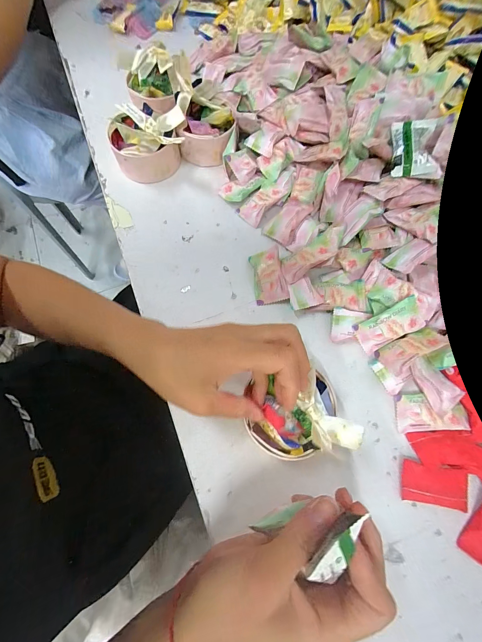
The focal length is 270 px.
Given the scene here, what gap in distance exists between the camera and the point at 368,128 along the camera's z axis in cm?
33.3

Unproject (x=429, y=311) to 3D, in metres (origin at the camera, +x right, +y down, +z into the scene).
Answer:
(0.193, -0.009, 0.279)

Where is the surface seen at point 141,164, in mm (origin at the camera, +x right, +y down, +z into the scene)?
(-126, -198, 344)

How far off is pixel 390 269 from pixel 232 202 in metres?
0.207

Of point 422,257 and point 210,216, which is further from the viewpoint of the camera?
point 210,216

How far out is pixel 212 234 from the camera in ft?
1.123

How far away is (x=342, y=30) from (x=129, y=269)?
1.547 feet

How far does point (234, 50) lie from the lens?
1.385 feet

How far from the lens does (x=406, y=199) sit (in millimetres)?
307

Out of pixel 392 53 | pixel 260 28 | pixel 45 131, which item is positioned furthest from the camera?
pixel 45 131

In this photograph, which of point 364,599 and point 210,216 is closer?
point 364,599

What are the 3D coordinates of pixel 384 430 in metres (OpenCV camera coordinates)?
(0.142, 0.109, 0.269)

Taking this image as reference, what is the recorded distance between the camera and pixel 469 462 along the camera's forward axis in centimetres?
25.1

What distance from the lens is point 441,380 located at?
0.276 metres

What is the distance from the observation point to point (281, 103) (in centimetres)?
36.4

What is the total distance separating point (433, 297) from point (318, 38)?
0.374m

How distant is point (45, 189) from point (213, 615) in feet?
2.759

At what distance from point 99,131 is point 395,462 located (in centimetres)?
57.5

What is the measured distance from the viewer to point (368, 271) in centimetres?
30.2

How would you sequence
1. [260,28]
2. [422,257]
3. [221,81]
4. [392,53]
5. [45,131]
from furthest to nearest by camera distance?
1. [45,131]
2. [260,28]
3. [221,81]
4. [392,53]
5. [422,257]

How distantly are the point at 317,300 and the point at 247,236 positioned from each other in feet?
0.395

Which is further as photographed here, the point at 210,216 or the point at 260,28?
the point at 260,28

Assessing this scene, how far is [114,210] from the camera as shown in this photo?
34.9 centimetres
